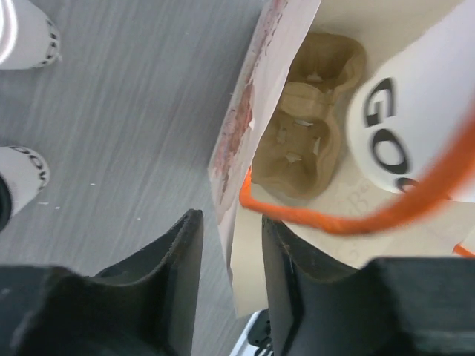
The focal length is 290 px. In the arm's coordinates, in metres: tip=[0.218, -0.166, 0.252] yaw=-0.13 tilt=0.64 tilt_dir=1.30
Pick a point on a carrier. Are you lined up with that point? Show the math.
Carrier: at (312, 141)
Spot straight below the gripper: (213, 150)
Gap right in the picture ≈ 0.112 m
Gap up in the picture ≈ 0.017 m
Picture right, in the arm's axes = (cos(yaw), sin(yaw)) = (cos(-0.13), sin(-0.13)) = (0.992, -0.130)
Picture up, in the arm's axes = (-sin(yaw), cos(yaw)) = (0.130, 0.992)
Move = gap right × picture right + gap up × picture up = 0.112 × (0.992, -0.130) + 0.017 × (0.130, 0.992) = (0.113, 0.002) m
Target = tip + move = (0.218, -0.166) + (0.113, 0.002) = (0.331, -0.164) m
Distance to move = √(0.113² + 0.002²) = 0.113 m
Lined up (within 0.02 m)? 0.113 ≥ 0.02, so no
